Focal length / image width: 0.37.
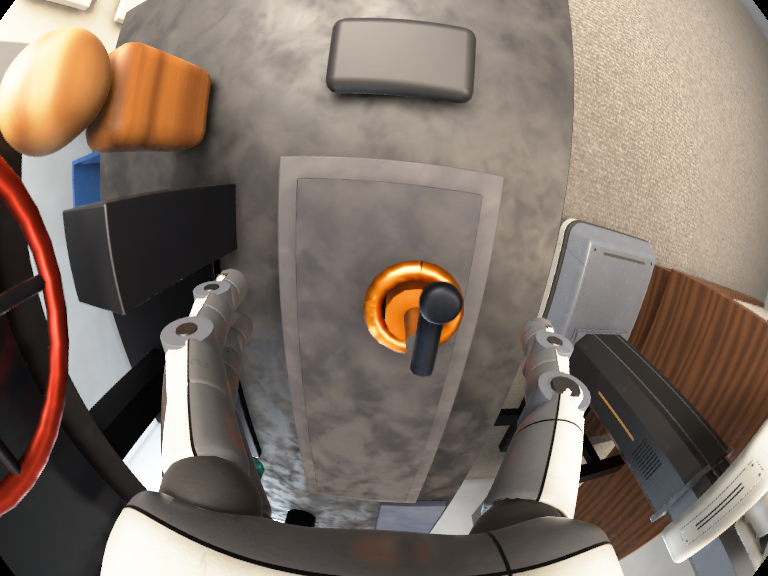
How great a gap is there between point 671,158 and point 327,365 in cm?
172.7

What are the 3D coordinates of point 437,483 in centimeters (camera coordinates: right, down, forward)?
(9.6, 35.0, 41.5)

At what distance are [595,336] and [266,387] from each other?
39.92 inches

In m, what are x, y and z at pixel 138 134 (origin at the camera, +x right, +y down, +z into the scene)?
(-0.187, -0.117, 0.133)

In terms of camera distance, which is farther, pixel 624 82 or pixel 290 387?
pixel 624 82

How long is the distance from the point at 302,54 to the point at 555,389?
31.1cm

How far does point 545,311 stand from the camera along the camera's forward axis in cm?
89.5

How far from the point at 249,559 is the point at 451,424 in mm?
384

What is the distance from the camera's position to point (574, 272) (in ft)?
2.561

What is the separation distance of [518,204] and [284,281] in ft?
0.786

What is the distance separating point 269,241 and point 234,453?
25.5 cm

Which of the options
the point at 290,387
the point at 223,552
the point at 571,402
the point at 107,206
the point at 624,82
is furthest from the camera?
the point at 624,82

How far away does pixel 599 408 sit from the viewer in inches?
24.79

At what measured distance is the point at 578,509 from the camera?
0.947 m

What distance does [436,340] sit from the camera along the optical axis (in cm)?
14.5

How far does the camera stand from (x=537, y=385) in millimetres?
76

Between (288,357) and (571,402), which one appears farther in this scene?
(288,357)

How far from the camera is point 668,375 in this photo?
0.688 metres

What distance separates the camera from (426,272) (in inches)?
8.38

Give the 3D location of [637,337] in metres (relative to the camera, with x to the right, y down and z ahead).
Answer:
(1.211, 0.236, 0.949)

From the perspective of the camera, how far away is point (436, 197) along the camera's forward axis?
224 millimetres

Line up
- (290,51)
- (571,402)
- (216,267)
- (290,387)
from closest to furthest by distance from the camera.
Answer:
(571,402) → (290,51) → (216,267) → (290,387)

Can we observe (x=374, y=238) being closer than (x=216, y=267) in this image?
Yes
